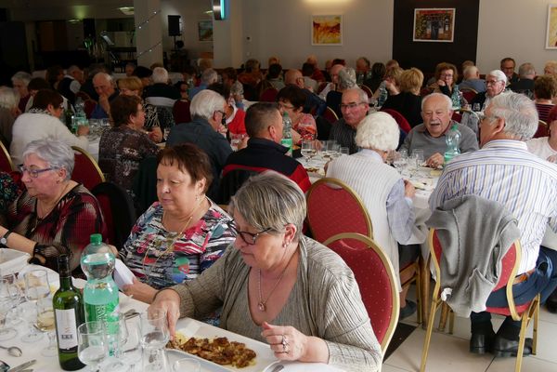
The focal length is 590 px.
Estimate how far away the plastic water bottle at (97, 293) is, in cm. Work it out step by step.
Opposite edges: (98, 233), (108, 353)
Physical span ≈ 37.3 cm
Span in the image = √((108 − 98)² + (353 − 233)²) = 120 px
Depth = focal length × physical span / span in the image = 590 × 37.3 / 120 = 183.4 cm
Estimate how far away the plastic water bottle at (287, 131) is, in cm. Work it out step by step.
Opposite edges: (287, 113), (287, 154)
Physical span ≈ 35.4 cm
Span in the image = 154 − 113 = 41 px
Depth = focal length × physical span / span in the image = 590 × 35.4 / 41 = 509.4 cm
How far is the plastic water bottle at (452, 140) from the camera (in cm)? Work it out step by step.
Opposite edges: (453, 122), (452, 158)
Physical span ≈ 27.5 cm
Span in the image = √((453 − 452)² + (158 − 122)²) = 36 px
Depth = focal length × physical span / span in the image = 590 × 27.5 / 36 = 450.7 cm
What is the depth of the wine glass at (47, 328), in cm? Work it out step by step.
Opposite edges: (42, 298), (48, 356)
Physical span ≈ 20.0 cm
Span in the image = √((48 − 42)² + (356 − 298)²) = 58 px
Depth = focal length × physical span / span in the image = 590 × 20.0 / 58 = 203.4 cm
